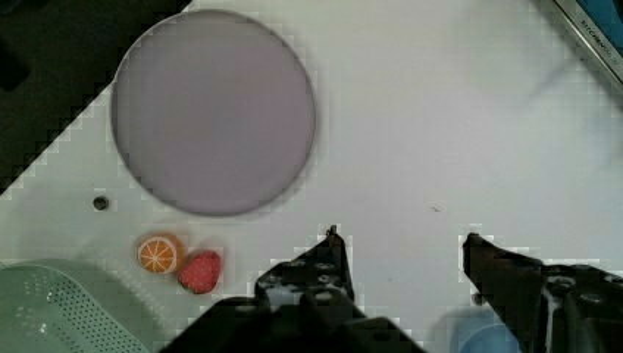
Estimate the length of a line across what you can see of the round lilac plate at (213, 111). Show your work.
True span ≈ 22.2 cm
Edges: (112, 112), (315, 112)
Apparent span = 315 - 112 = 203 px
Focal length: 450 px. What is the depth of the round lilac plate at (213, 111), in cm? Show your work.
Distance = focal length · true span / apparent span = 450 · 22.2 / 203 = 49.2 cm
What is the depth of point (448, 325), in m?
0.52
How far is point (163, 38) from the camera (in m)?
0.50
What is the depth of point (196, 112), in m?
0.50
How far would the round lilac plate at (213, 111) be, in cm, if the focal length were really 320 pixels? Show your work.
Distance = focal length · true span / apparent span = 320 · 22.2 / 203 = 35.0 cm
